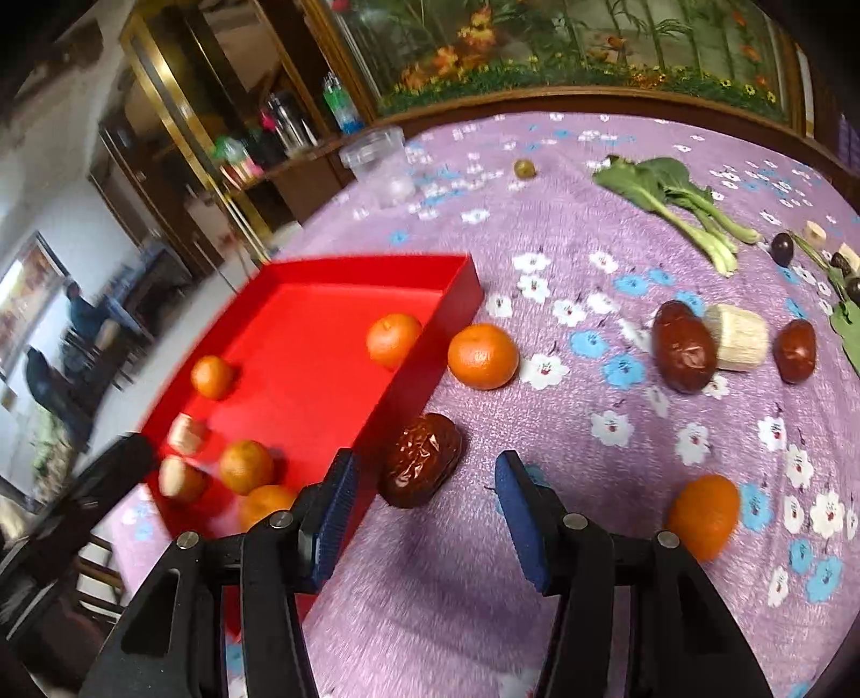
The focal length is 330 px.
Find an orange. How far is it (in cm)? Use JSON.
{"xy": [482, 356], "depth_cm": 14.8}
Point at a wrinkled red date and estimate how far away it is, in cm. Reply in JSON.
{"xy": [422, 460], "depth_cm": 12.8}
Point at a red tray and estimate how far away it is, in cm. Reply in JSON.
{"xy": [463, 280], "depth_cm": 17.8}
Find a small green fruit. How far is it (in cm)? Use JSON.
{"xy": [524, 168], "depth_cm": 28.5}
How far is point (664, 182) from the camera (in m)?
0.20
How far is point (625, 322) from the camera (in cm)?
15.6
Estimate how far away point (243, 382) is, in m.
0.24
